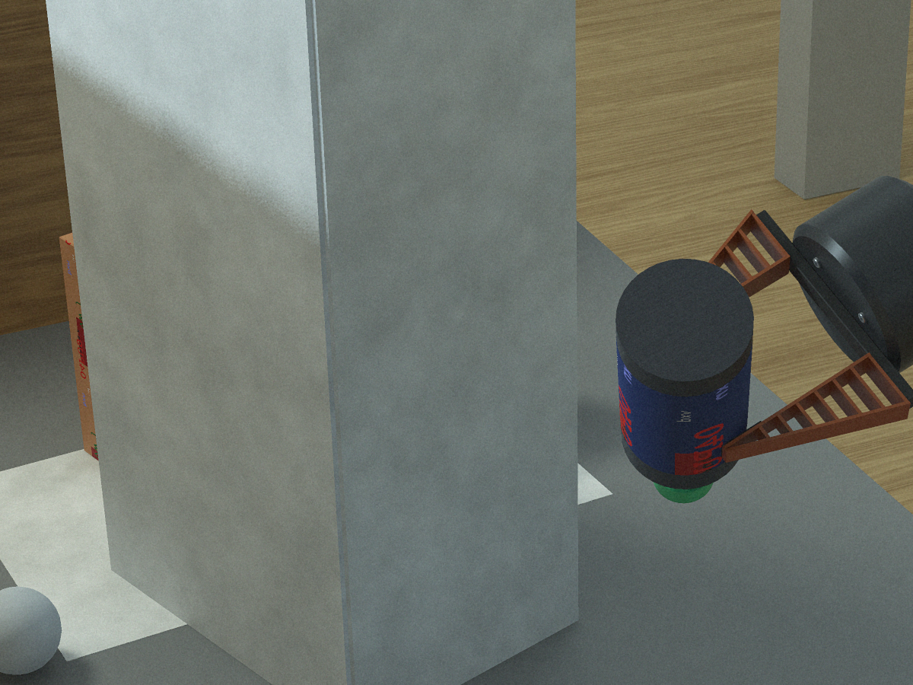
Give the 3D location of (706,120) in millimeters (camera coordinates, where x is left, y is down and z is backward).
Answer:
(-450, -399, -4263)

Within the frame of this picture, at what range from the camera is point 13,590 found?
5.011ft

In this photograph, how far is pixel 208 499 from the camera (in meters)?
1.51

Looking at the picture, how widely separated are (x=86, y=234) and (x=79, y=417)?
35.6 cm

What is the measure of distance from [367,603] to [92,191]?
312 millimetres

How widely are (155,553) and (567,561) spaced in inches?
10.91

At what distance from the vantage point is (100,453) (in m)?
1.60

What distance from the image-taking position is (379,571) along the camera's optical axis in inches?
56.24

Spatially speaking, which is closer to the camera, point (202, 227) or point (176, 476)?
point (202, 227)

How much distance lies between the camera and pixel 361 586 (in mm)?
1422

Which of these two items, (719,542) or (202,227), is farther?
(719,542)

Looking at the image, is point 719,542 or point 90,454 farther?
point 90,454

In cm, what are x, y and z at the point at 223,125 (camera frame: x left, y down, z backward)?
(13.2, -12.3, -134.5)

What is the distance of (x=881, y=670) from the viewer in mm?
1518

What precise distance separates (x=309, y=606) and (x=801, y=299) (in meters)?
2.27

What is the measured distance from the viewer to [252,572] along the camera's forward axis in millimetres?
1494

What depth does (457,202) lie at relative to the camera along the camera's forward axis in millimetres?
1366
